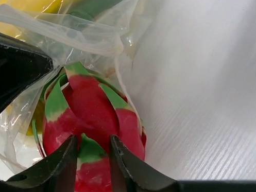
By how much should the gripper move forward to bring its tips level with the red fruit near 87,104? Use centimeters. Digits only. 2.3
